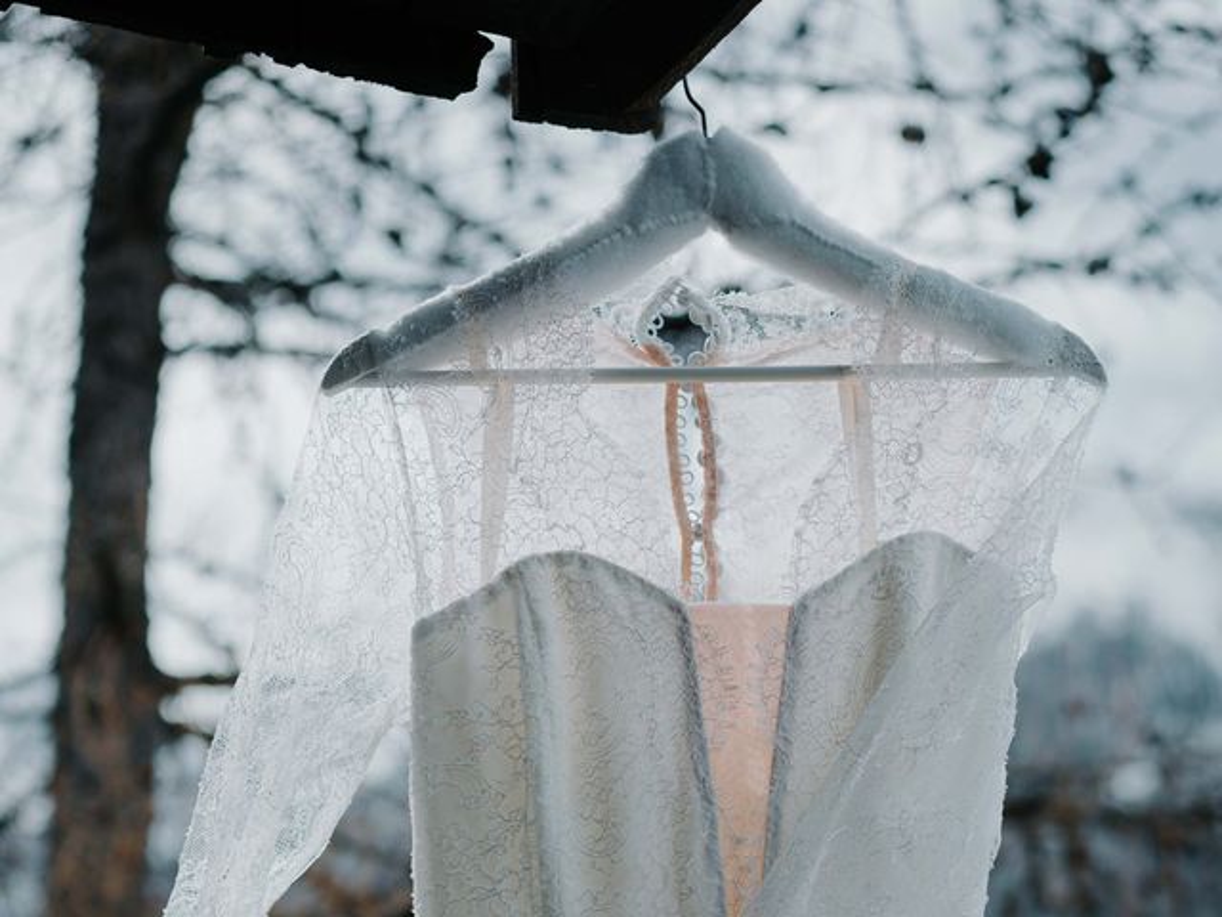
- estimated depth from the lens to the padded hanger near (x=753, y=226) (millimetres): 1216
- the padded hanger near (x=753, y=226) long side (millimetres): 395
